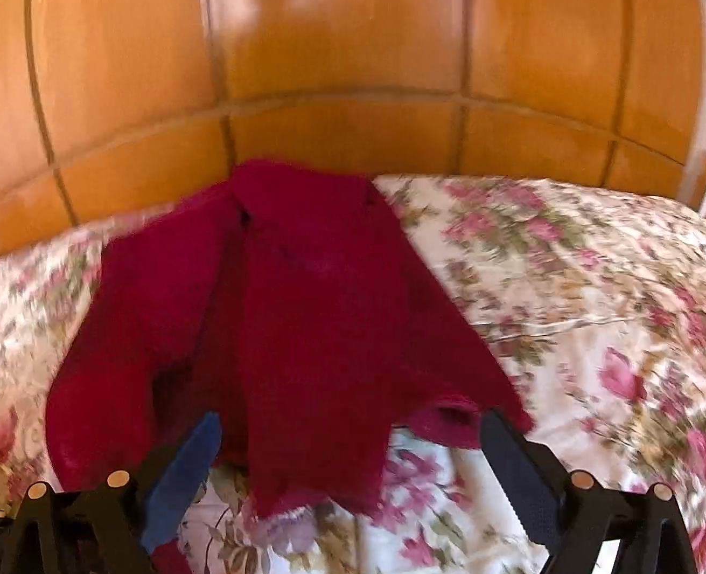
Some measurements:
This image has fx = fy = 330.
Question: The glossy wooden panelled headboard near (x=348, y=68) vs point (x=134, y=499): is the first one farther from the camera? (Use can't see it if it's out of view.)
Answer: yes

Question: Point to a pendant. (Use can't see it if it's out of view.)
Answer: can't see it

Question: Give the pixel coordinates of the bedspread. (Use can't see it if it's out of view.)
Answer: (x=590, y=310)

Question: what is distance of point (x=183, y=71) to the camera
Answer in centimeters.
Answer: Close to 39.6cm.

